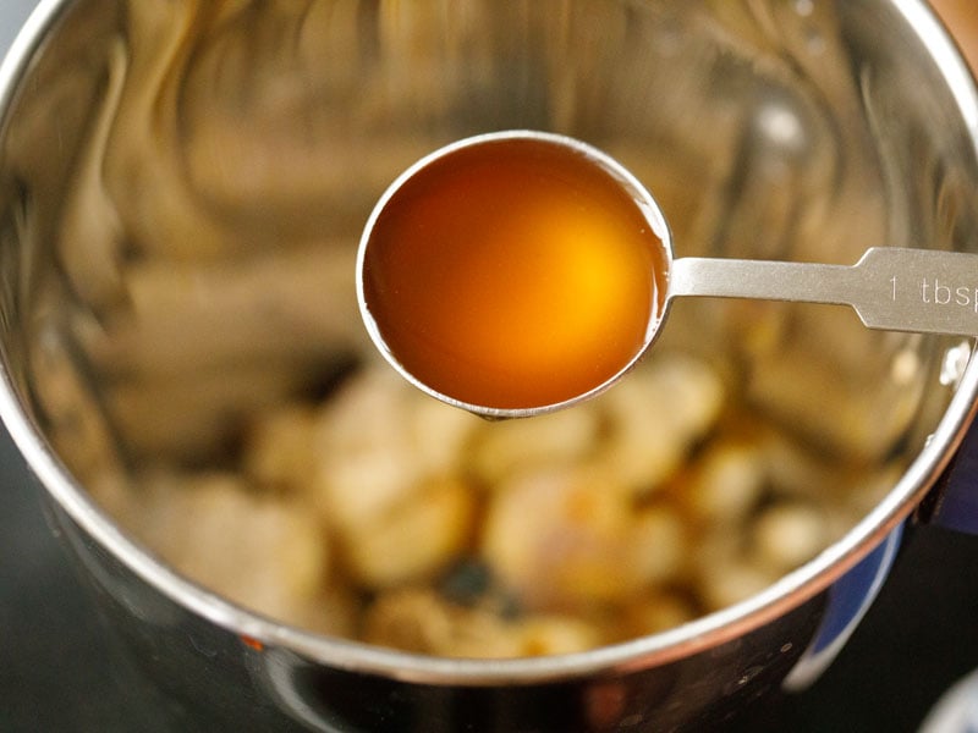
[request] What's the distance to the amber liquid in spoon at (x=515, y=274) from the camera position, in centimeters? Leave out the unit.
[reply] 25
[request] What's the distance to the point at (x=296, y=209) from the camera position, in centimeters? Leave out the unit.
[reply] 29
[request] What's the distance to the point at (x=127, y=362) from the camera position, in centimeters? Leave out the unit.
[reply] 28
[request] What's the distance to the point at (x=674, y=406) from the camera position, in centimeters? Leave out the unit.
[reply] 29
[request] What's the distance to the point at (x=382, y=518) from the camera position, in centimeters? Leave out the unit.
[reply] 29
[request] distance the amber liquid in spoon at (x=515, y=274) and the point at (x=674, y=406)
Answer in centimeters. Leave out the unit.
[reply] 5
